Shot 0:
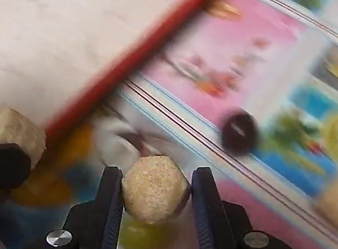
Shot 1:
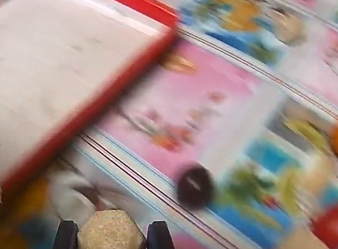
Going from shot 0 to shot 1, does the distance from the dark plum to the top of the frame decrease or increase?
increase
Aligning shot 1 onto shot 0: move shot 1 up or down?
up
